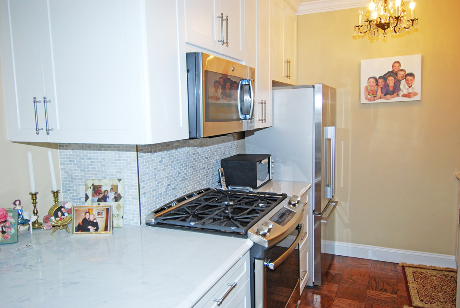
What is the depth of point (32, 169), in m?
1.827
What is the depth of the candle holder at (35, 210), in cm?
185.9
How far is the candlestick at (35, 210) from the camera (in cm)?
185.9
